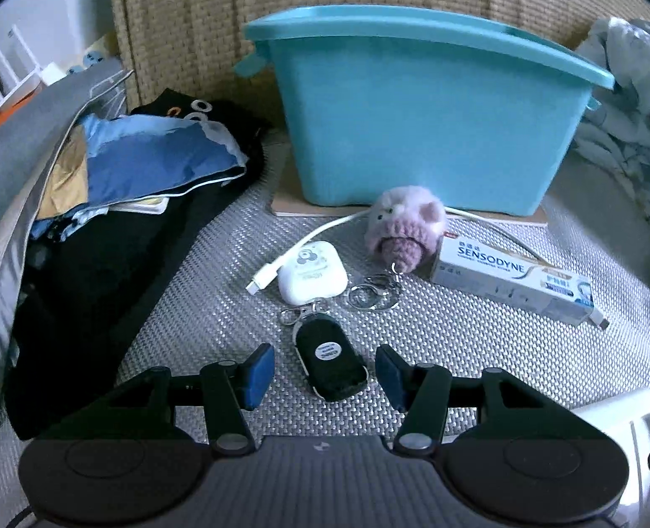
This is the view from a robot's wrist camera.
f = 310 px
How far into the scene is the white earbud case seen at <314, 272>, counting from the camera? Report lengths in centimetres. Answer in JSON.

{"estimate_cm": 19.2}

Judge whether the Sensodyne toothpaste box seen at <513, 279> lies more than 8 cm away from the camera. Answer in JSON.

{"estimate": true}

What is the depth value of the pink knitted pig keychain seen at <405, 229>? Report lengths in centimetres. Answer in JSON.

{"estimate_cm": 18.7}

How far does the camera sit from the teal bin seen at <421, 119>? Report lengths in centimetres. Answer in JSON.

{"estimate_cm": 18.3}

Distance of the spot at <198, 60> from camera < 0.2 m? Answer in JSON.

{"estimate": false}

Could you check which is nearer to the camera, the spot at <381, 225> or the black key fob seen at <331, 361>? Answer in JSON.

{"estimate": "black key fob seen at <331, 361>"}

